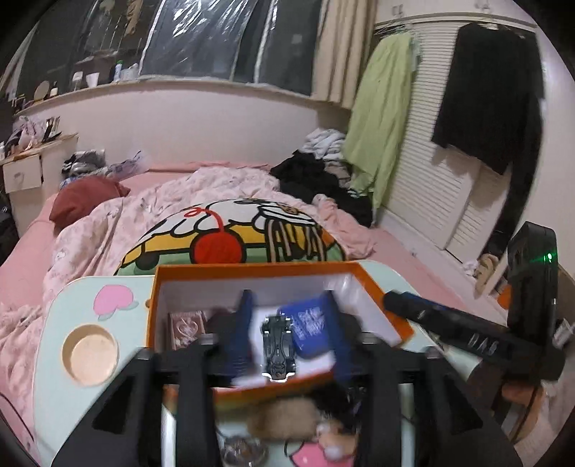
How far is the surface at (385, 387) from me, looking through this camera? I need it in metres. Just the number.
0.05
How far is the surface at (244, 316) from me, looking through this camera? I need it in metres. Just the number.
0.09
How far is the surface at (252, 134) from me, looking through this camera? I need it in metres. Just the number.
1.24
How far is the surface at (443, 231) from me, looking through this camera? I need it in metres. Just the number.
0.84
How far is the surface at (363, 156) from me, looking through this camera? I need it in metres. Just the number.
1.11
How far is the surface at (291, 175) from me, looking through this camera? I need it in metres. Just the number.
1.20
